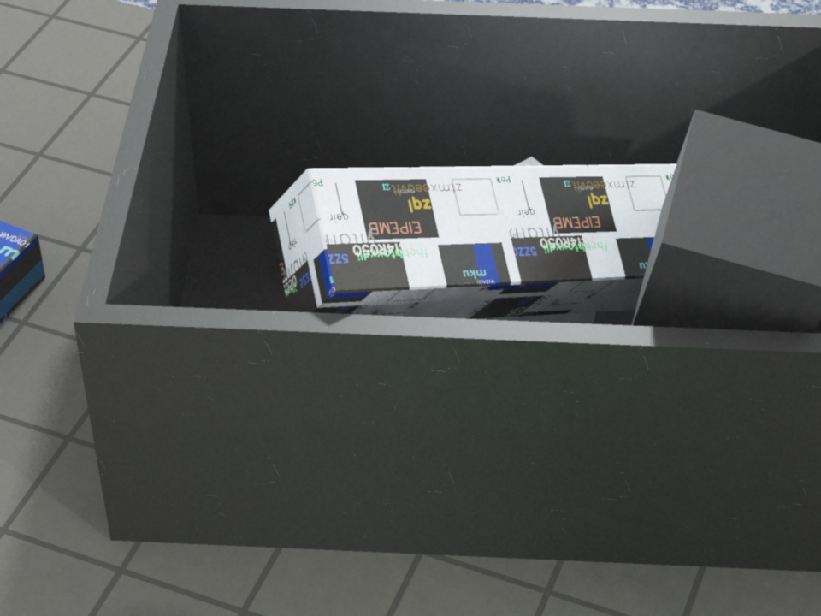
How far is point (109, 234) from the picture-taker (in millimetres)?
641

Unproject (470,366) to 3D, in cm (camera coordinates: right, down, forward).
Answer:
(2.1, 2.0, 61.5)

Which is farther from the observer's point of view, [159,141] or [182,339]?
[159,141]

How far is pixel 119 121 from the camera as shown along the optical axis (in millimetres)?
880

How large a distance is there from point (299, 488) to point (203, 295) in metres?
0.15

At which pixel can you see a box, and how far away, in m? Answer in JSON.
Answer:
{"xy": [469, 239], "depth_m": 0.642}

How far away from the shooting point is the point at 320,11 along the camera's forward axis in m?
0.74

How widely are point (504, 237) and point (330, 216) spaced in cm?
6.9

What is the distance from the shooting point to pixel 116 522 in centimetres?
68.5

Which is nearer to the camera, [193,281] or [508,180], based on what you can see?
[508,180]

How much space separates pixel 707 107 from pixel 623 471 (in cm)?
19.6

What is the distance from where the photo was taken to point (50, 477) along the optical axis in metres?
0.71

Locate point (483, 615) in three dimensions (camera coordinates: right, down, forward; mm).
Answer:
(28, 116, 669)

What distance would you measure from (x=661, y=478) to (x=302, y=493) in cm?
13.4

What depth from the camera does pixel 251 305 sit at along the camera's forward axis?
0.78 m

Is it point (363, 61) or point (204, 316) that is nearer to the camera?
point (204, 316)

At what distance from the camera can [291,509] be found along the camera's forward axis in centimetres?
67.4

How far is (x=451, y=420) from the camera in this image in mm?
635
